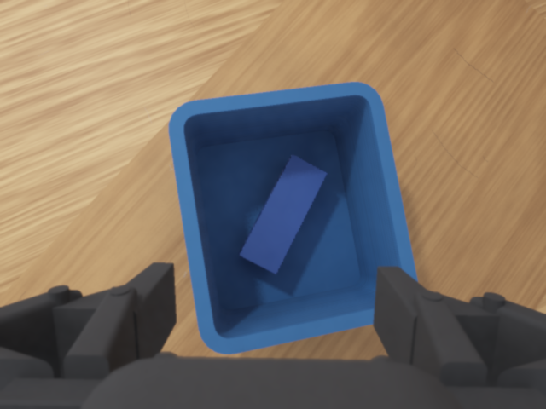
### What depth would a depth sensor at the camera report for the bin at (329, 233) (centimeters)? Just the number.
23.6

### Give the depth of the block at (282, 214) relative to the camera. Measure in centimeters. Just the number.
21.1

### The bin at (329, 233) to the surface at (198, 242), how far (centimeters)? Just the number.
10.3

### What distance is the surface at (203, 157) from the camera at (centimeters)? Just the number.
23.0

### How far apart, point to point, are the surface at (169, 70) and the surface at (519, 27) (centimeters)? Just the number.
27.1

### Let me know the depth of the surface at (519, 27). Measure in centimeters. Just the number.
27.1

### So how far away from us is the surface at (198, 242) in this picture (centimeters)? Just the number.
16.4

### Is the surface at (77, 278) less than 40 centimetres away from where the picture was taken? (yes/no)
yes

